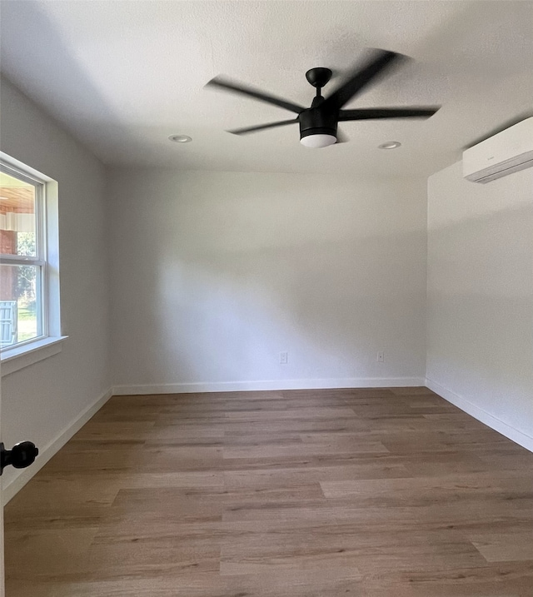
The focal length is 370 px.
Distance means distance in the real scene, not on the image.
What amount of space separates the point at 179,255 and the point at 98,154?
1214 millimetres

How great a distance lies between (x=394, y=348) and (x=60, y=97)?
12.6ft

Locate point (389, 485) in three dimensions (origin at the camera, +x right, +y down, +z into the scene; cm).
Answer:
(77, 117, 233)

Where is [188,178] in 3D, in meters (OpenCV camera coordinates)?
(-0.84, -1.29, 4.00)

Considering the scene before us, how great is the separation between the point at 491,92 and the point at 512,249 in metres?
1.25

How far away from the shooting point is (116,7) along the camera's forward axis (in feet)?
5.18

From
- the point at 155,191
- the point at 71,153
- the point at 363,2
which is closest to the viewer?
the point at 363,2

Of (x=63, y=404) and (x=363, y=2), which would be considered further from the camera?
(x=63, y=404)

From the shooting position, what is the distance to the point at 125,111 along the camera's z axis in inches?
100

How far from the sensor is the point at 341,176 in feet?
13.6

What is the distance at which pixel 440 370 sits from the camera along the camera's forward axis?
4.03 m

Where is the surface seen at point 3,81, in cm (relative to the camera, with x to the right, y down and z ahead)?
(-150, -124, 212)

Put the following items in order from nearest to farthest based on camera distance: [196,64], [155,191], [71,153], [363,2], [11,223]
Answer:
[363,2] < [196,64] < [11,223] < [71,153] < [155,191]

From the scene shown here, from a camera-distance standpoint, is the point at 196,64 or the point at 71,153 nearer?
the point at 196,64

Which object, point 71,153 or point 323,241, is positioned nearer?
point 71,153

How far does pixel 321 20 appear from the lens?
65.0 inches

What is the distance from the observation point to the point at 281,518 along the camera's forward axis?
6.62 ft

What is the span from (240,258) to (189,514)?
2.60m

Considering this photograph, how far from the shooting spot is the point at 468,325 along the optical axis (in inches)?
138

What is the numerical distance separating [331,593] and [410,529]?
0.61m

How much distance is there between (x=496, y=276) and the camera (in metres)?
3.11

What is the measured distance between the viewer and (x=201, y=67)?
6.62 ft

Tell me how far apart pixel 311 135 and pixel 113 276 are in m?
2.79
